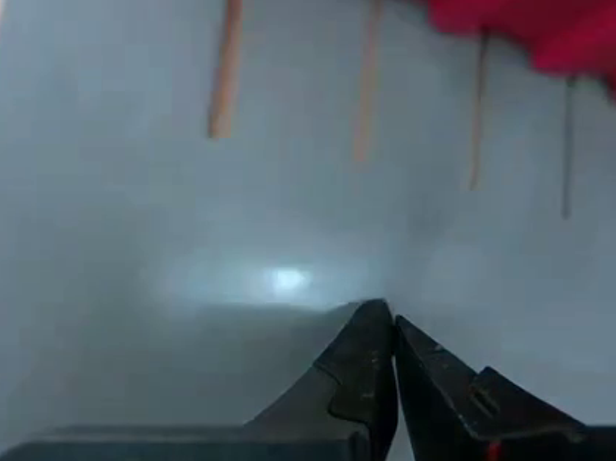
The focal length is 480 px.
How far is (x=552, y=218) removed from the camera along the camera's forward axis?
129mm

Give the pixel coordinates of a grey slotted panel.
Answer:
[162, 194]

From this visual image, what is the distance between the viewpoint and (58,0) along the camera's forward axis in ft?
0.315

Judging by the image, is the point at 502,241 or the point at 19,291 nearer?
the point at 19,291

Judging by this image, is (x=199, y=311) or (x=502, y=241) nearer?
(x=199, y=311)

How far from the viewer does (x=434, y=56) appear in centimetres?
12.1

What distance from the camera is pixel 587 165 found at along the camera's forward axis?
0.135m

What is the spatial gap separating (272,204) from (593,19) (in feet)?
0.277

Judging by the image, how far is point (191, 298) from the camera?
0.322ft

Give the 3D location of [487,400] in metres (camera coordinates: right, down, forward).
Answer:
(0.024, 0.023, 0.062)

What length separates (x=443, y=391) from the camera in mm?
65

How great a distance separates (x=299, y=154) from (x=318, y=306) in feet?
0.112

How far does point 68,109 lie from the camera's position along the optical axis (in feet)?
0.312

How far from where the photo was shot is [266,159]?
10.6cm

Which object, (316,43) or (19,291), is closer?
(19,291)

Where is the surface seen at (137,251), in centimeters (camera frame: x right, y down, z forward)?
(-3.3, 0.4, 9.6)

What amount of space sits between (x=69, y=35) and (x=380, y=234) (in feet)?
0.249

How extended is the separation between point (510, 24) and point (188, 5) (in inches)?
3.03
